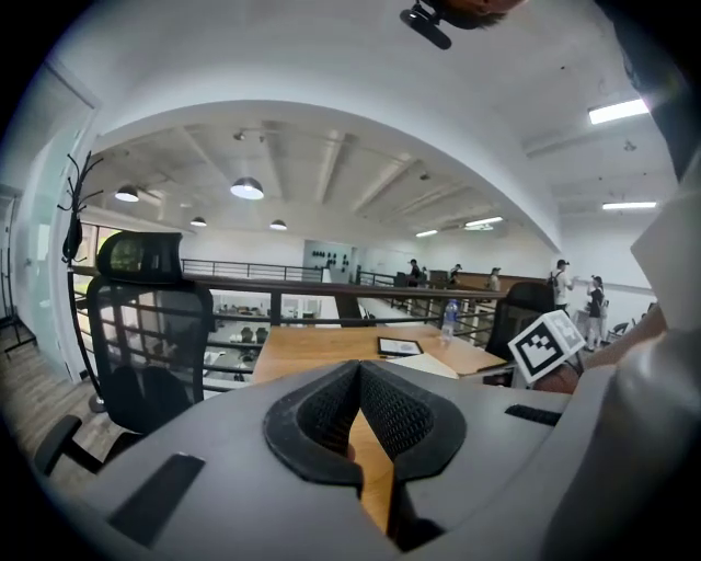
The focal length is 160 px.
Operator: Say the depth of the spot at pixel (x=301, y=323).
(A) 0.3 meters (B) 0.9 meters (C) 0.5 meters
Robot: (B)
Operator: Give me the depth of the spot at pixel (x=251, y=286).
(A) 0.3 meters (B) 1.4 meters (C) 0.8 meters (D) 0.5 meters
Robot: (C)
Operator: Which is nearer to the camera, would you say: the spot at pixel (x=448, y=249) or the spot at pixel (x=306, y=181)?
(A) the spot at pixel (x=448, y=249) (B) the spot at pixel (x=306, y=181)
Robot: (B)
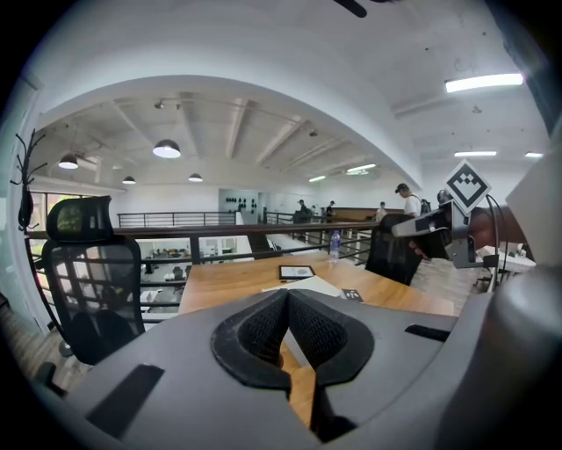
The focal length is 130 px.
Operator: Say the depth of the spot at pixel (x=260, y=120).
(A) 2.1 meters (B) 3.3 meters
Robot: (B)
Operator: Give me the depth of the spot at pixel (x=290, y=343).
(A) 0.3 meters (B) 0.6 meters (C) 0.1 meters (D) 0.2 meters
Robot: (A)
Operator: Which is nearer to the camera, would you say: the spot at pixel (x=219, y=247) or the spot at pixel (x=375, y=243)?
(A) the spot at pixel (x=219, y=247) (B) the spot at pixel (x=375, y=243)
Robot: (B)
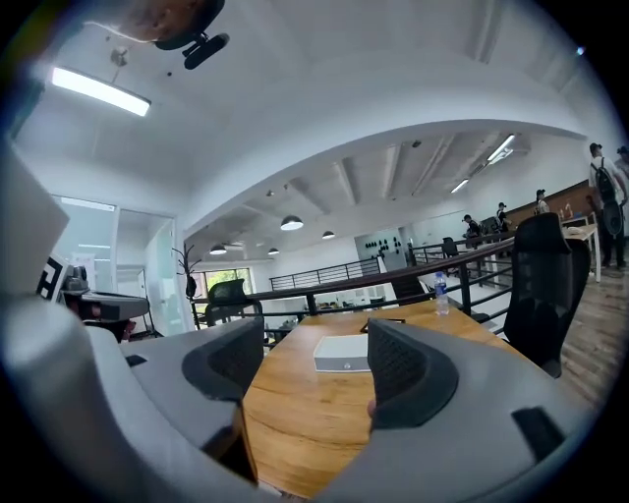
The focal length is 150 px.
Operator: Say the depth of the spot at pixel (x=425, y=281).
(A) 4.5 meters (B) 12.6 meters (C) 6.4 meters (D) 9.0 meters
Robot: (A)
Operator: Give me the depth of the spot at pixel (x=407, y=161).
(A) 1.8 meters (B) 3.6 meters
Robot: (B)
Operator: Which is nearer to the camera, would you say: the spot at pixel (x=260, y=136) or the spot at pixel (x=352, y=202)?
(A) the spot at pixel (x=352, y=202) (B) the spot at pixel (x=260, y=136)
Robot: (B)
